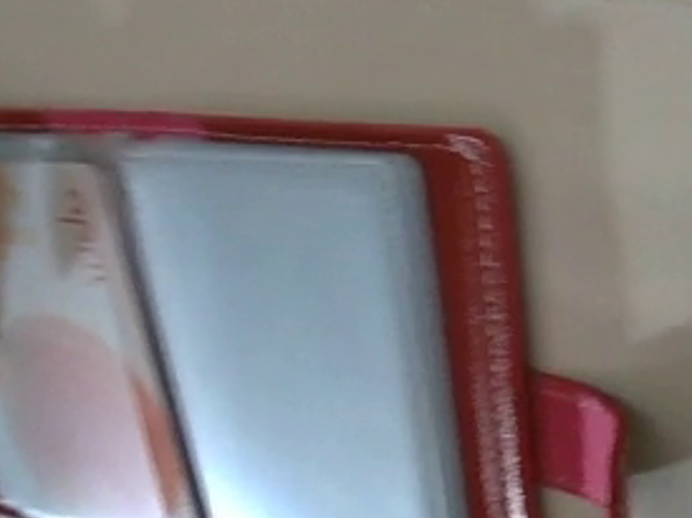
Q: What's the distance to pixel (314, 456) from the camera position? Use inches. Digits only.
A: 7.2
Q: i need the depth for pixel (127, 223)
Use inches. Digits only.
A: 7.4
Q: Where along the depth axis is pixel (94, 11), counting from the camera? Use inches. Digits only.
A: 7.4
